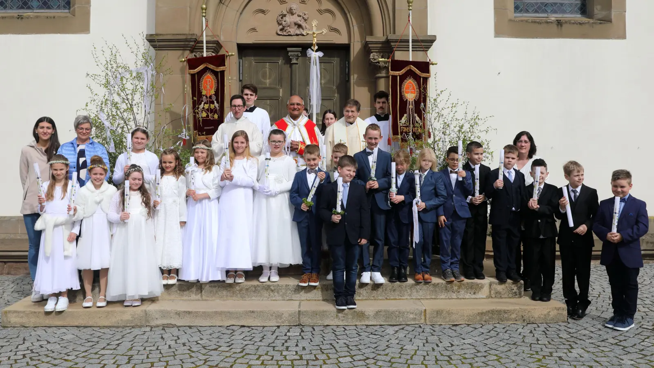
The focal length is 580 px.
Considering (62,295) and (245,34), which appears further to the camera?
(245,34)

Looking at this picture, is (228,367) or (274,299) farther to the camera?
(274,299)

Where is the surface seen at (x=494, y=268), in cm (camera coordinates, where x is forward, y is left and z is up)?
(644, -187, -94)

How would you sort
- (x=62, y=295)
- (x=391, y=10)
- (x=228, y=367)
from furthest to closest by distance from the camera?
(x=391, y=10)
(x=62, y=295)
(x=228, y=367)

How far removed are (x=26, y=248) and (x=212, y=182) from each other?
148 inches

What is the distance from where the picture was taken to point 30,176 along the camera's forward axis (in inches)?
241

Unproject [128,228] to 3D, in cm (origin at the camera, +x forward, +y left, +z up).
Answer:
(533, 183, -41)

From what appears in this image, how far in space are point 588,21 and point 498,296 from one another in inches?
202

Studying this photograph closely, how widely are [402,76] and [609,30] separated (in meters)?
3.33

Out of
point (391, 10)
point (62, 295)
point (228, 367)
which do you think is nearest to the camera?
point (228, 367)

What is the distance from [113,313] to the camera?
5.22 meters

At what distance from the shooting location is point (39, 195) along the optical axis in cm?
530

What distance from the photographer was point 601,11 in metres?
8.78

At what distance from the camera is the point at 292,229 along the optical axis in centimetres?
580

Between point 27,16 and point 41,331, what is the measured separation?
5516mm

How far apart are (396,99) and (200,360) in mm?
4822

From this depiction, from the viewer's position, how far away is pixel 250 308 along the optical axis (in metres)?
5.30

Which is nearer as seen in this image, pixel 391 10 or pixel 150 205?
pixel 150 205

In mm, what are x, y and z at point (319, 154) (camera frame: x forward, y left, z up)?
(5824, 76, 295)

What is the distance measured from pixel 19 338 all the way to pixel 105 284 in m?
0.84

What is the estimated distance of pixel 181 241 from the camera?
18.7 feet

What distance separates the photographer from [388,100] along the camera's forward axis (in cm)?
798

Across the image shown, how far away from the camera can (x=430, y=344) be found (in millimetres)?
4680
